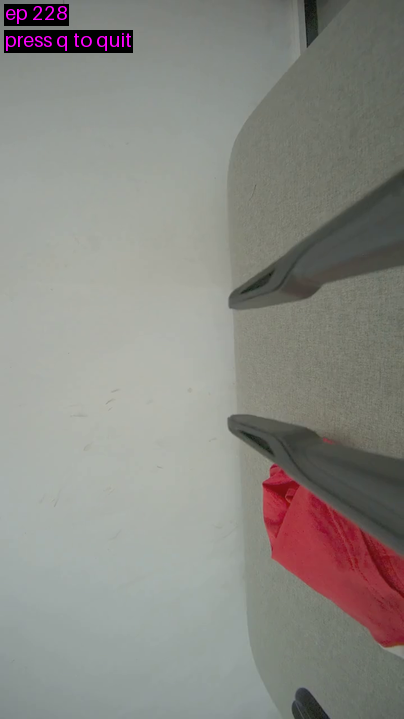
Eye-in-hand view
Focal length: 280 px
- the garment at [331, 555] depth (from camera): 225 millimeters
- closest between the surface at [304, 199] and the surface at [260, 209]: the surface at [304, 199]
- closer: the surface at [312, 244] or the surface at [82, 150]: the surface at [312, 244]
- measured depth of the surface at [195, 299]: 568 millimeters
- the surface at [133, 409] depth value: 535 millimeters
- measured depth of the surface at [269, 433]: 85 millimeters
